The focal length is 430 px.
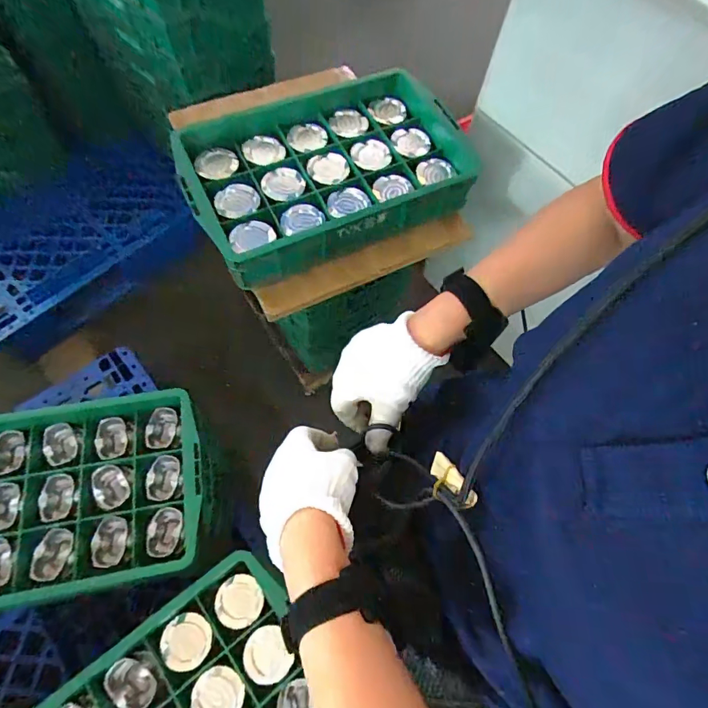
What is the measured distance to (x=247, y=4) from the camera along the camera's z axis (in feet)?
3.199

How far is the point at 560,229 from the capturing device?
1.195 feet

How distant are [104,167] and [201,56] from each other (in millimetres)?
475

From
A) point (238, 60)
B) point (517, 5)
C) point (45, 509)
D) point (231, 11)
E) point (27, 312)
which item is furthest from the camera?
point (27, 312)

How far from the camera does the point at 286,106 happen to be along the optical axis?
0.811 meters

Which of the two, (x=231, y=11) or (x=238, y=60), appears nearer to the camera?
(x=231, y=11)

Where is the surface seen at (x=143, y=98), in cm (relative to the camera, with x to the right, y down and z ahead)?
(-61.2, -74.7, 127.1)

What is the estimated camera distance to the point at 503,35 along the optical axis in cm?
72.4

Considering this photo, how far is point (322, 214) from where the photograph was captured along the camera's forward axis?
0.764m

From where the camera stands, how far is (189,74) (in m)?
1.189

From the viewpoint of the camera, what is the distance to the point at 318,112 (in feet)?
2.731

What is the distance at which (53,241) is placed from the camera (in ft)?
4.464

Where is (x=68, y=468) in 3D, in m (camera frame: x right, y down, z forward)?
(-0.526, 0.209, 0.814)

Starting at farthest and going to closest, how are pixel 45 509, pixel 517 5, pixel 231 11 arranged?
pixel 231 11 → pixel 45 509 → pixel 517 5

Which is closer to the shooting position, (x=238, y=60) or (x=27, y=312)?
(x=238, y=60)

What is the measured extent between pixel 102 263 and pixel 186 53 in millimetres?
661

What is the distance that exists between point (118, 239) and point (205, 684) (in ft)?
4.087

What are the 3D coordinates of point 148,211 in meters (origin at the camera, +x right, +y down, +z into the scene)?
(-0.645, -0.452, 1.377)

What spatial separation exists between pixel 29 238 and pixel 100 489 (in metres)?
0.959

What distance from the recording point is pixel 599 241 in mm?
360

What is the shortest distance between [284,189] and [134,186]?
85.3 centimetres

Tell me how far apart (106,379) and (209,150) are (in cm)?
74.2

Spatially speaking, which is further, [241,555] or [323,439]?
[241,555]
